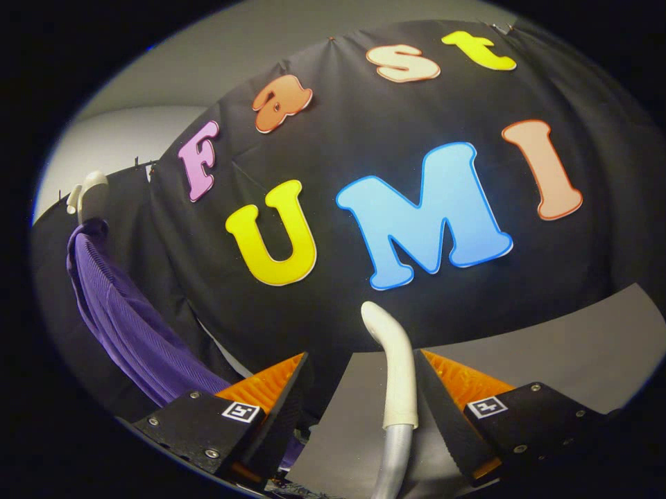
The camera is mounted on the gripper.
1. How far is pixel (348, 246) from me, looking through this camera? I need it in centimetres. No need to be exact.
58 centimetres from the camera.
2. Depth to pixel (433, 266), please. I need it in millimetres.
Around 498 millimetres.
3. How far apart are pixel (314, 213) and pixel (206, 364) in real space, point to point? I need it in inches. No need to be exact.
37 inches or so.
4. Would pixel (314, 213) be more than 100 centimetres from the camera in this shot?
Nope.
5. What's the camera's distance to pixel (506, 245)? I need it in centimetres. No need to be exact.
Pixel (506, 245) sits about 41 centimetres away.
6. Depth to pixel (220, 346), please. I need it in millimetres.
I'd estimate 832 millimetres.
